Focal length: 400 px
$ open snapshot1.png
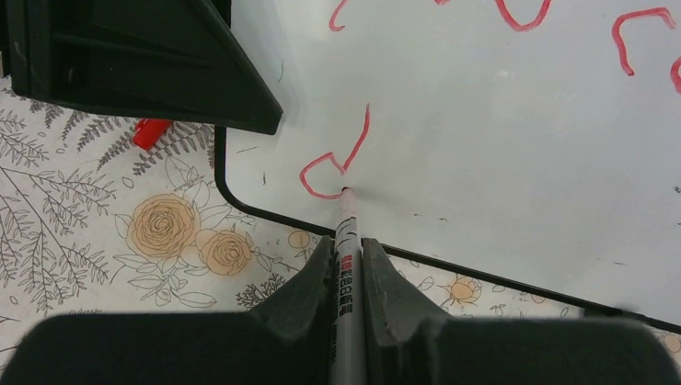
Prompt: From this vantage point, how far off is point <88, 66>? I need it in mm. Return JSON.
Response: {"estimate_mm": 138}

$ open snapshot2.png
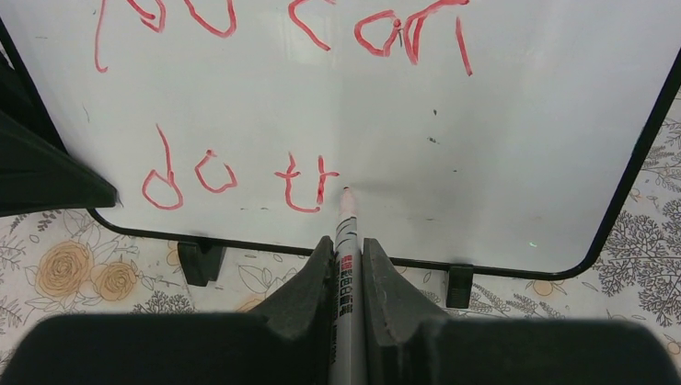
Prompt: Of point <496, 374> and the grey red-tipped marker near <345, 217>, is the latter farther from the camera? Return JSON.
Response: {"estimate": true}

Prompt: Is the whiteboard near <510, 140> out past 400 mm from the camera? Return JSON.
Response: {"estimate": false}

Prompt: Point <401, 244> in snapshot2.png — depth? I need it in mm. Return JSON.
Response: {"estimate_mm": 225}

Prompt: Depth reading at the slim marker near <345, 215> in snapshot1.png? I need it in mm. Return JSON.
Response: {"estimate_mm": 170}

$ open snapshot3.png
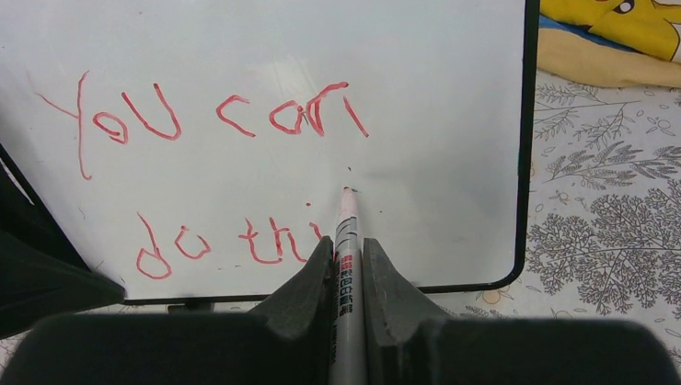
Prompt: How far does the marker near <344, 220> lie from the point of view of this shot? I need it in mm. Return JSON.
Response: {"estimate_mm": 166}

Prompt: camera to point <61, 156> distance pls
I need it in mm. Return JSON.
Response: {"estimate_mm": 237}

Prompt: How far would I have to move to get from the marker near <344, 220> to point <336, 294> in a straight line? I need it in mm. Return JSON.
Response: {"estimate_mm": 57}

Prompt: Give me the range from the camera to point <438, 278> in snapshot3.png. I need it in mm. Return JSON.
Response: {"estimate_mm": 251}

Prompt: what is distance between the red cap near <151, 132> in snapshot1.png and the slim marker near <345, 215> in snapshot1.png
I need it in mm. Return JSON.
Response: {"estimate_mm": 147}

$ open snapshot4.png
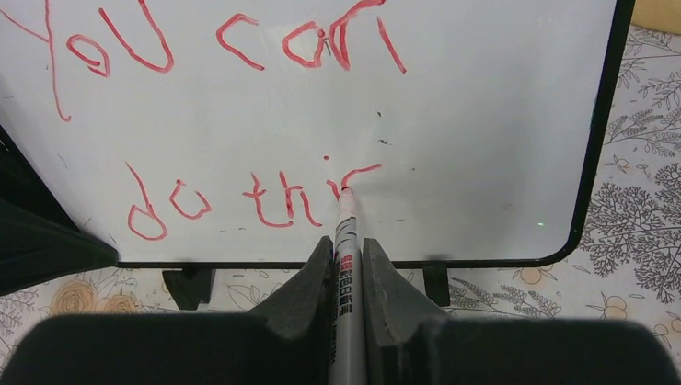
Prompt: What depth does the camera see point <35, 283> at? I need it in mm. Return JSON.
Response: {"estimate_mm": 241}

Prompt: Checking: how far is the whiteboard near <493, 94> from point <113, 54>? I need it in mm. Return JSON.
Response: {"estimate_mm": 167}

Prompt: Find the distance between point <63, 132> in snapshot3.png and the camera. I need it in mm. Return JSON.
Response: {"estimate_mm": 228}

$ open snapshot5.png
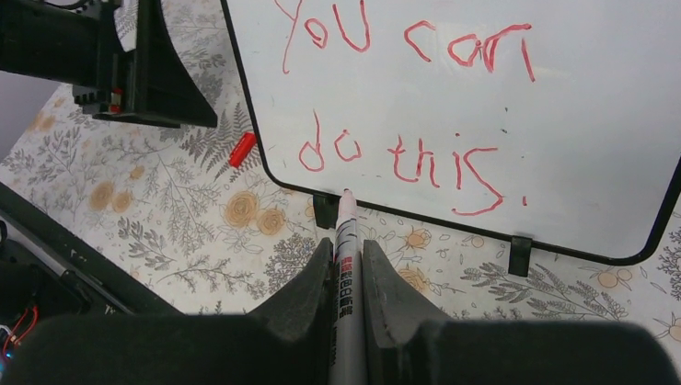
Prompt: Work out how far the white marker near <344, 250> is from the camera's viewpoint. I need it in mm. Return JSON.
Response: {"estimate_mm": 136}

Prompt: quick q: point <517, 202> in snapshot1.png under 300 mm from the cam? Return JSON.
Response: {"estimate": true}

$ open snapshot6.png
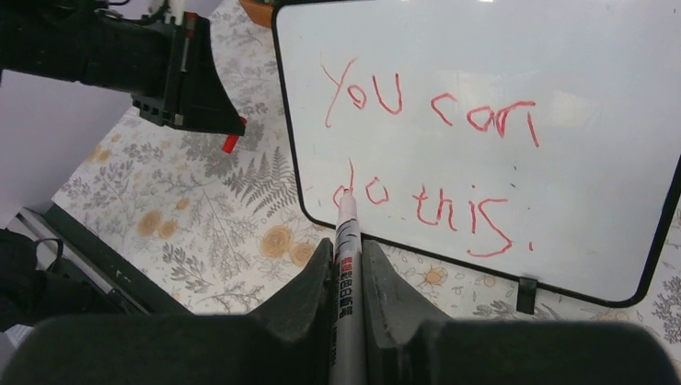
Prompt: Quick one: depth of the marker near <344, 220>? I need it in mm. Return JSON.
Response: {"estimate_mm": 166}

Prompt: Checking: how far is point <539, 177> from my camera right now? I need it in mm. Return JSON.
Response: {"estimate_mm": 262}

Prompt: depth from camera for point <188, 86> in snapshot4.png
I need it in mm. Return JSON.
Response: {"estimate_mm": 184}

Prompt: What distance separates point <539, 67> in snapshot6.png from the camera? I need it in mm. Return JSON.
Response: {"estimate_mm": 235}

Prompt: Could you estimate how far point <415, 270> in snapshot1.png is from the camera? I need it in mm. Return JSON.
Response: {"estimate_mm": 237}

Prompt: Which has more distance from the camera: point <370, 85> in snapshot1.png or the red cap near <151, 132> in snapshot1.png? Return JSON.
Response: {"estimate": "red cap near <151, 132> in snapshot1.png"}

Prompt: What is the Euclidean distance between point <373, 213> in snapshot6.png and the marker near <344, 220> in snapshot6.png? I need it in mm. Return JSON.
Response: {"estimate_mm": 196}

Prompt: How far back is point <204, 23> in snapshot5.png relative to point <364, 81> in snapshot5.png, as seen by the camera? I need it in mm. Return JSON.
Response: {"estimate_mm": 299}

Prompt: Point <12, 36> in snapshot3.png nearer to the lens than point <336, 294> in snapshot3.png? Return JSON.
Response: {"estimate": false}

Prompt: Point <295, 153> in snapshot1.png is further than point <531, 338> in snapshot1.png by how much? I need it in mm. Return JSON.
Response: {"estimate_mm": 168}

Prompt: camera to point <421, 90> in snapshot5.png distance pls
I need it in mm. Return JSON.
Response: {"estimate_mm": 247}

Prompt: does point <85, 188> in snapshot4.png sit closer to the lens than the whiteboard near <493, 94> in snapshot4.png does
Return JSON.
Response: {"estimate": false}

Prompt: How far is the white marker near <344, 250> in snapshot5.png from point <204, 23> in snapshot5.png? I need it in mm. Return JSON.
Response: {"estimate_mm": 535}

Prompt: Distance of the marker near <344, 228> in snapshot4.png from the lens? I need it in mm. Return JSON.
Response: {"estimate_mm": 160}

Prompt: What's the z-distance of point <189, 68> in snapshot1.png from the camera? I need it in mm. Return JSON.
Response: {"estimate_mm": 145}

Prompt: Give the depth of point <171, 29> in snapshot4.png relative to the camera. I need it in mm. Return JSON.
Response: {"estimate_mm": 170}

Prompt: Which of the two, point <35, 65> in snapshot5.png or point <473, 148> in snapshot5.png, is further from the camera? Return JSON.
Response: {"estimate": "point <35, 65> in snapshot5.png"}

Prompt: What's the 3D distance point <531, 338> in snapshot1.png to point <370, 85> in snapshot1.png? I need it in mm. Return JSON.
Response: {"estimate_mm": 151}

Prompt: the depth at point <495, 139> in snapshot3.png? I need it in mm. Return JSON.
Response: {"estimate_mm": 200}

